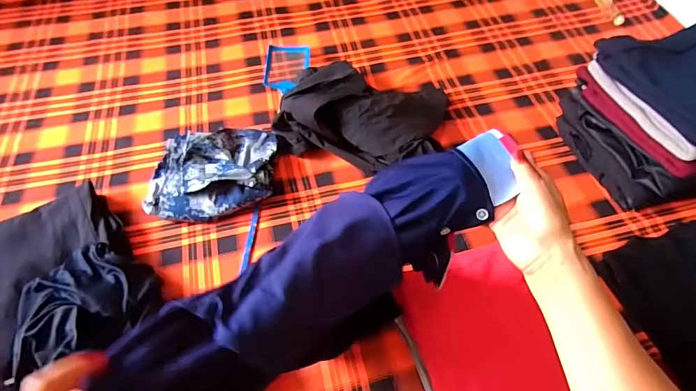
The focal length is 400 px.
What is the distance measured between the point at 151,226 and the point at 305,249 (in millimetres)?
621

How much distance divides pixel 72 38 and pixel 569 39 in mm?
1518

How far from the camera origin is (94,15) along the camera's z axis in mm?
1295

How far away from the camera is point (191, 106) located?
110.1 cm

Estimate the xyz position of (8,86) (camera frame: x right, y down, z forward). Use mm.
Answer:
(-942, -302, 1120)

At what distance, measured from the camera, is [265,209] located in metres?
0.91

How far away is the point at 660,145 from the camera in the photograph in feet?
2.59

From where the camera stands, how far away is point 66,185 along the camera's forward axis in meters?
0.95

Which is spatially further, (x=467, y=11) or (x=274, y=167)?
(x=467, y=11)

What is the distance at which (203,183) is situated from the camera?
34.49 inches

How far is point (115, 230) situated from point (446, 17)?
112.5 cm

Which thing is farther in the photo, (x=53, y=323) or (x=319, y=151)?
(x=319, y=151)

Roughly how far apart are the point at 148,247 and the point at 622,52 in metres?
1.07

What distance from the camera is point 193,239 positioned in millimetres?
876

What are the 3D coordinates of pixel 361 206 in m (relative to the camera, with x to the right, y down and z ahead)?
(0.015, 0.012, 0.434)

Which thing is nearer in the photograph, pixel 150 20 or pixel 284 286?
pixel 284 286

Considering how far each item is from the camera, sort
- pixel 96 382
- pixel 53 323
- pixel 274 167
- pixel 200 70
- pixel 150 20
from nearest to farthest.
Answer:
pixel 96 382 → pixel 53 323 → pixel 274 167 → pixel 200 70 → pixel 150 20

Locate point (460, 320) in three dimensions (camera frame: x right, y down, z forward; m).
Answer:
(0.201, 0.224, 0.721)

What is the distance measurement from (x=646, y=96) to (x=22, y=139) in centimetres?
142.7

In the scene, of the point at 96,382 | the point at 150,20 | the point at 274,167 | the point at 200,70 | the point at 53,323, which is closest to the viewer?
the point at 96,382

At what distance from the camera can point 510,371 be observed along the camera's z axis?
2.192 ft

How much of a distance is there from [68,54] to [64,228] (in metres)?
0.65

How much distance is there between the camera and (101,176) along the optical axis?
0.96 m
